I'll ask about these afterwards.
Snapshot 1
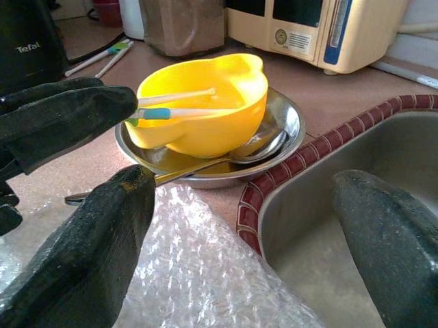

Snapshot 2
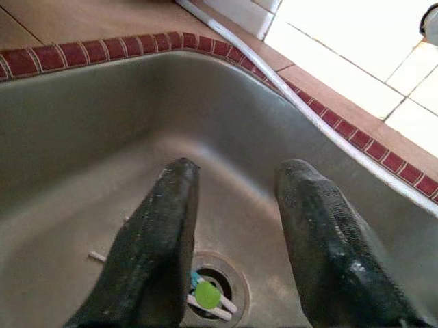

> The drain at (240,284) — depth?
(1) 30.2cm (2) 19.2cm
(1)
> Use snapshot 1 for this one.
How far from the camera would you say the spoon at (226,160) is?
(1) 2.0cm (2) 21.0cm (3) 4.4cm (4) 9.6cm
(2)
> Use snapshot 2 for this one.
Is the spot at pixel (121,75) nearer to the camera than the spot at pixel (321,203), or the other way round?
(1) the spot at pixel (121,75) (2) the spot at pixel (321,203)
(2)
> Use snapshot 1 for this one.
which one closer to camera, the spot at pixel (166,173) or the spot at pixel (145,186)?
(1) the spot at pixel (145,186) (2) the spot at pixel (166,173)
(1)
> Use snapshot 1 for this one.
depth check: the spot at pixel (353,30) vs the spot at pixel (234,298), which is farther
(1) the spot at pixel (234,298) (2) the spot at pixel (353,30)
(2)
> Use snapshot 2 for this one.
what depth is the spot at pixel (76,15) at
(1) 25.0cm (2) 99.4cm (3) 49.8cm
(1)
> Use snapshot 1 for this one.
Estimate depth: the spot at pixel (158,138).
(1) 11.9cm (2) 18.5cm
(2)
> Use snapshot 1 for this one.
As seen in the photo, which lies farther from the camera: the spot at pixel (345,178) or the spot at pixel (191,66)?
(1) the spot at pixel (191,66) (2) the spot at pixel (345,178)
(1)
